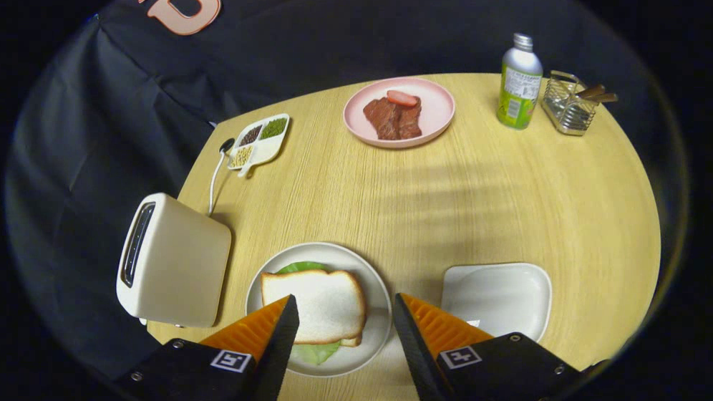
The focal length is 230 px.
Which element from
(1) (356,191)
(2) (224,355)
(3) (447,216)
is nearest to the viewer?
(2) (224,355)

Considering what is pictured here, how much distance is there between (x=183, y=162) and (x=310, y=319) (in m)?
1.003

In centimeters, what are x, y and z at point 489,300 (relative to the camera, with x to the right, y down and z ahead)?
(16.1, 13.5, 22.4)

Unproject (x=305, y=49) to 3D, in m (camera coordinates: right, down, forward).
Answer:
(-0.143, -0.511, 0.540)

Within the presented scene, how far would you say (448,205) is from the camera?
0.313 meters

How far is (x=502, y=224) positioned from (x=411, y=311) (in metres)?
0.228

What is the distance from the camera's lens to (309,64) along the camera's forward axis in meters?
0.599

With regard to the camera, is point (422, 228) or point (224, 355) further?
point (422, 228)

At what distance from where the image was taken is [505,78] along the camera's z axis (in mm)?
257

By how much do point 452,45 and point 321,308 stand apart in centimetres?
69.1

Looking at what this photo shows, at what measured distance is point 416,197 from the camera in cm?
33.6

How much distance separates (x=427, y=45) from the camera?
1.492 feet

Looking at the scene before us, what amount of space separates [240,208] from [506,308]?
0.488 m

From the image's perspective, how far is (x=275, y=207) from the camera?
1.324ft

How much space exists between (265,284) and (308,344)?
113mm

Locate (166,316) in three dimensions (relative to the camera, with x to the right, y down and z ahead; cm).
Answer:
(-26.9, 19.0, 20.9)

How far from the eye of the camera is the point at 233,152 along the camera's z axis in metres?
0.519

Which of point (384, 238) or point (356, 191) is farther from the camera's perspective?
point (356, 191)

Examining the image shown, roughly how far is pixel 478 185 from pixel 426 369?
0.307 meters

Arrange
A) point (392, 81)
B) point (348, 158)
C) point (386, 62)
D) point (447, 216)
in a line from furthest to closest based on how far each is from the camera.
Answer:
point (386, 62) > point (392, 81) > point (348, 158) > point (447, 216)

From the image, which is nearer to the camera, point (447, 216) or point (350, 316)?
point (350, 316)

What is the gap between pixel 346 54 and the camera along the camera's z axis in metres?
0.540

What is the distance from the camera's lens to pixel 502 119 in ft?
1.126
